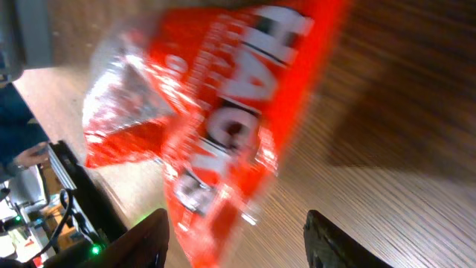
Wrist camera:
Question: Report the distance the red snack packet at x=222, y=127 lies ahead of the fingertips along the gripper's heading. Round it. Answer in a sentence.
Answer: Along where the gripper points, the separation between its tips and the red snack packet at x=222, y=127 is 1 cm.

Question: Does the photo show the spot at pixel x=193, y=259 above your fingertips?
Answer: No.

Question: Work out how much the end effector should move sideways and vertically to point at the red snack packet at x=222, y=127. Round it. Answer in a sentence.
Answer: Lining the jaws up with the red snack packet at x=222, y=127 requires a translation of 0 cm left and 4 cm up.

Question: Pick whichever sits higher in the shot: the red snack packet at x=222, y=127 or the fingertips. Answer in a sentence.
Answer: In the shot, the red snack packet at x=222, y=127 appears higher than the fingertips.

